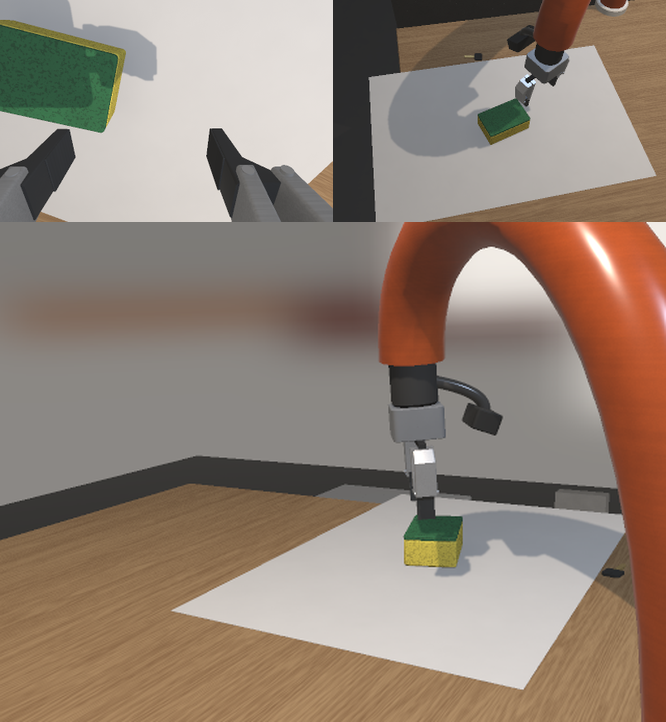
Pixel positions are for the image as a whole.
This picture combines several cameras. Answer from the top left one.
Input: Say whether the arm needs to shift left or right to align with the sponge. Use a full sentence.
Output: In this image, the sponge sits on the gripper's left.
Input: how far do I still have to push forward to be even with the sponge
Use a full sentence.
Output: The sponge lies ahead of the gripper tips, along the gripper axis, by 44 mm.
Input: Report the sponge's offset above or below the gripper's aim line in the gripper's own frame. Use a full sentence.
Output: In the wrist view, the vertical jog that puts the tool tip in line with the sponge is 27 mm up.
